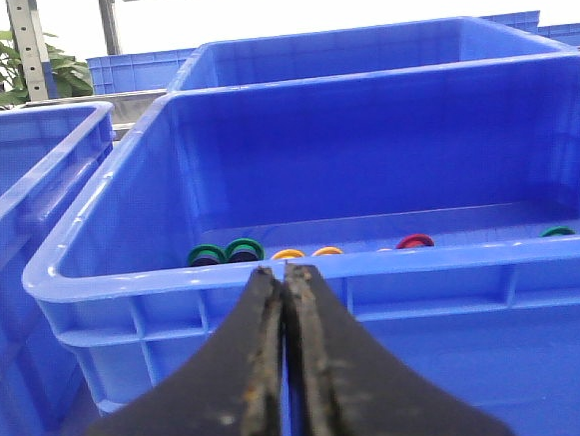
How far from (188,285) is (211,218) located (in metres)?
0.34

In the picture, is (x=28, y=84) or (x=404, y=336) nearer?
(x=404, y=336)

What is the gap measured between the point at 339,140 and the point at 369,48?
0.31m

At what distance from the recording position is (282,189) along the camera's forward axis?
0.52 m

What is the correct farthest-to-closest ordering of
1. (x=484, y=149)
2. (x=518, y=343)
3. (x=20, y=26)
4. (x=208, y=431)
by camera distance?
(x=20, y=26) > (x=484, y=149) > (x=518, y=343) > (x=208, y=431)

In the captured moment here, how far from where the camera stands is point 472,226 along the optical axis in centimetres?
51.3

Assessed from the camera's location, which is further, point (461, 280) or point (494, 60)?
point (494, 60)

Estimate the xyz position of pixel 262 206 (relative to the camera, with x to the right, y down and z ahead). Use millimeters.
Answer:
(-30, -13, 533)

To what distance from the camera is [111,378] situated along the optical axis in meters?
0.24

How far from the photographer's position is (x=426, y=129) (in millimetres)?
500

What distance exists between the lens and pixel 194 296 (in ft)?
0.69

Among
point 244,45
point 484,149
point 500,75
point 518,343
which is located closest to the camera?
point 518,343

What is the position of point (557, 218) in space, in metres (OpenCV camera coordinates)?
(0.273, 0.000, 0.512)

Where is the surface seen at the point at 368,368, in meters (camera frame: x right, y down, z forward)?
(0.011, 0.021, 0.072)

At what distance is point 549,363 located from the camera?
24.4cm

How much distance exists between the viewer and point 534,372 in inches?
9.72

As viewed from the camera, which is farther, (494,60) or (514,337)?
(494,60)

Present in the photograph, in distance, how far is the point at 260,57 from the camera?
2.451 ft

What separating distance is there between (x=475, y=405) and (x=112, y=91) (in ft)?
4.98

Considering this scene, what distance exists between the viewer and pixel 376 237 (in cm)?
50.9

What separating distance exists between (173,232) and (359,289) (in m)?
0.26

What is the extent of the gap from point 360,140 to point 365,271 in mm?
316

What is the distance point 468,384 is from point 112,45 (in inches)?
80.79
